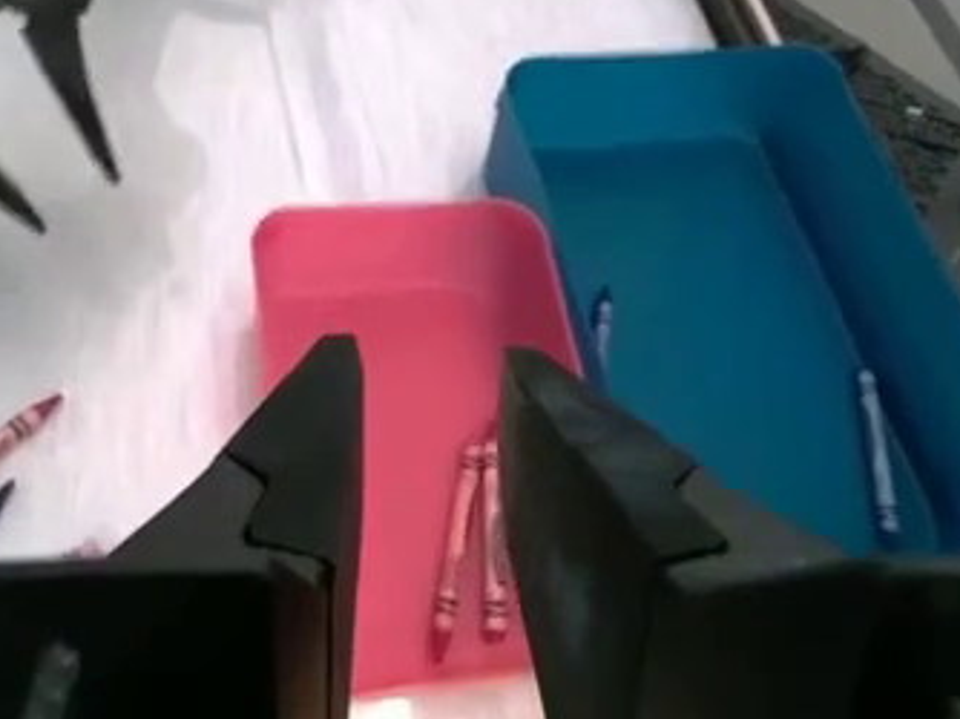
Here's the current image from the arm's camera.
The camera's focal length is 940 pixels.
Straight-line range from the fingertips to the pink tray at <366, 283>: 330 millimeters.
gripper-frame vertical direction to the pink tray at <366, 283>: Down.
